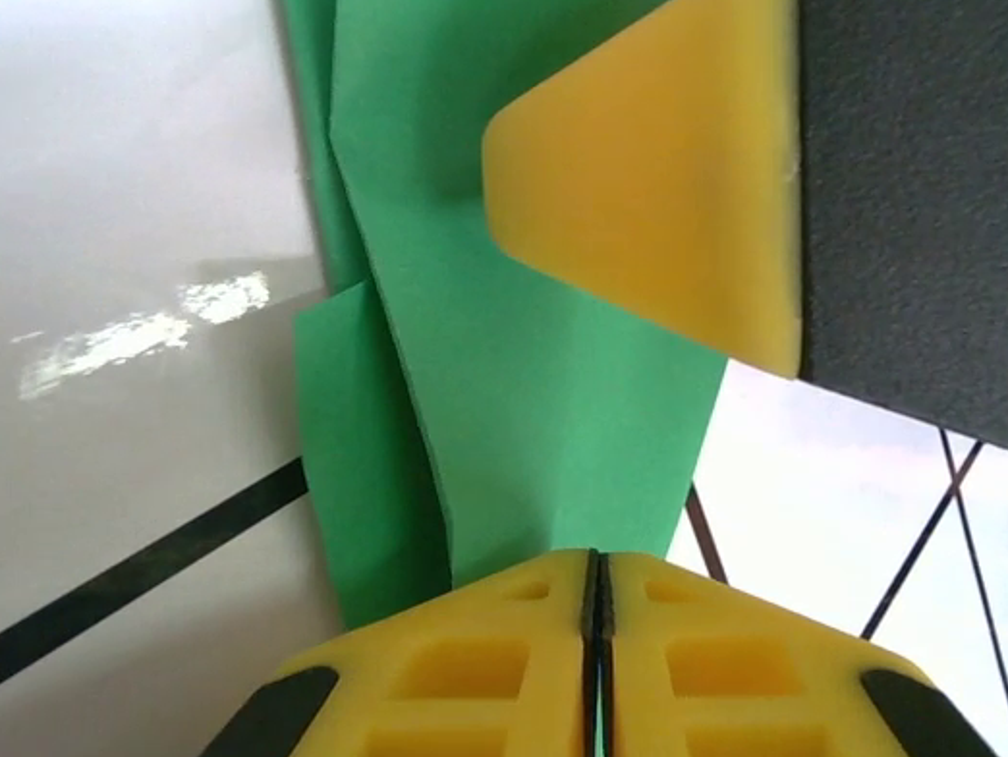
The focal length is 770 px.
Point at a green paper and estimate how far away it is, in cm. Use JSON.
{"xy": [385, 539], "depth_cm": 8.9}
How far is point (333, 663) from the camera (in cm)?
6.5
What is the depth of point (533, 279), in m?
0.103
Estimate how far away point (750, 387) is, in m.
0.144
